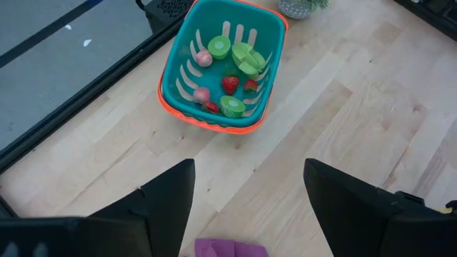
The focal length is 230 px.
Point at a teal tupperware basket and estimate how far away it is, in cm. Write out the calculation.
Location: (184, 43)
Edges: (170, 49), (274, 78)
Span in the image = √((274 − 170)² + (78 − 49)²) = 108 px
True span ≈ 16.3 cm
Depth = focal length × true span / span in the image = 230 × 16.3 / 108 = 34.7 cm
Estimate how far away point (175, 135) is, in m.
0.410
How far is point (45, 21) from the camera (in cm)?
141.8
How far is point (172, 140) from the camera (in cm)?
40.7
